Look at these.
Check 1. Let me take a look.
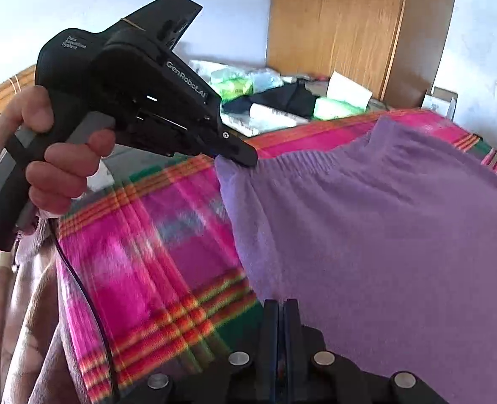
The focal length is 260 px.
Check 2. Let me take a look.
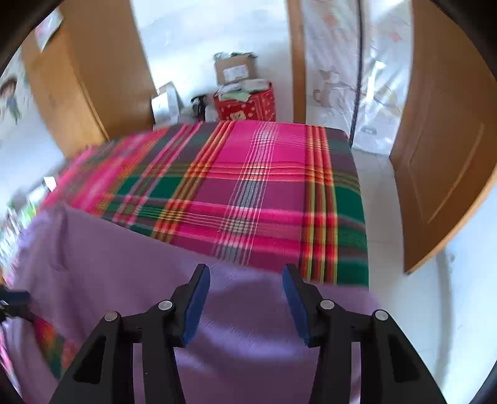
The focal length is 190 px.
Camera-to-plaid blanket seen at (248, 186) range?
0.191m

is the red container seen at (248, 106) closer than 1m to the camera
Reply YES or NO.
YES

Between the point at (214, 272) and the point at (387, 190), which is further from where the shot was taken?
the point at (387, 190)

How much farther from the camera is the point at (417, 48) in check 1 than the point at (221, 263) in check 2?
0.689m

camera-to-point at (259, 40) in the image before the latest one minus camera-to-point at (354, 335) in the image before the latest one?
1.227m

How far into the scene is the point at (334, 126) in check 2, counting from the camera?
1.217m

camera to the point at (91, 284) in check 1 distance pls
0.155m

